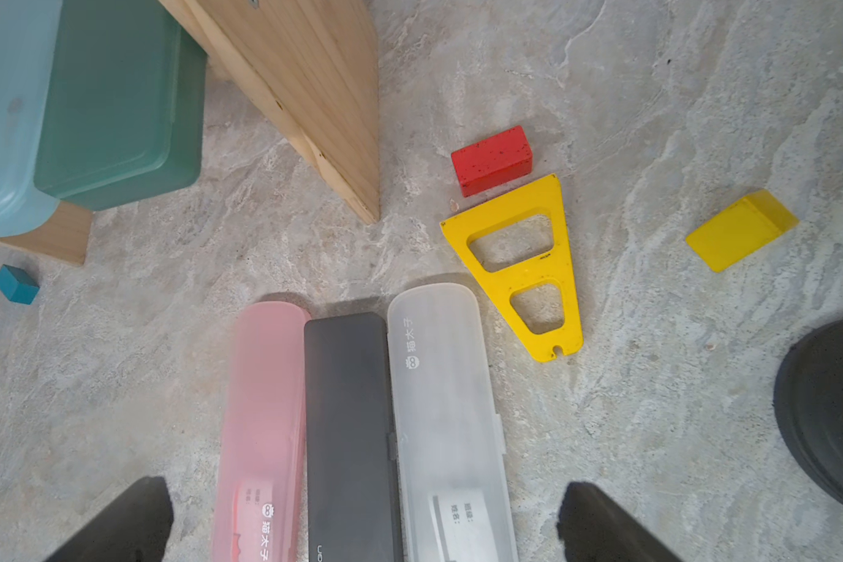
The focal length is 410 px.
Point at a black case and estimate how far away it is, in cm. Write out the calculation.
Location: (353, 497)
Endpoints: (306, 461), (395, 460)
Size in pixels = √((395 − 306)² + (461 − 460)²) = 89 px
Physical size ≈ 7.2 cm
Depth = focal length × physical size ÷ size in pixels = 410 × 7.2 ÷ 89 = 33.2 cm
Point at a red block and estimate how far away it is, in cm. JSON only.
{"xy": [497, 160], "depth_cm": 33.0}
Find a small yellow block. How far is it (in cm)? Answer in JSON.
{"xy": [754, 219], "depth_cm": 26.2}
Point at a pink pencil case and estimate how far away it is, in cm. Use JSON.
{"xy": [260, 472], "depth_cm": 35.5}
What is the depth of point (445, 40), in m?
0.41
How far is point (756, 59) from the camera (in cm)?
30.7
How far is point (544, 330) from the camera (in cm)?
31.5
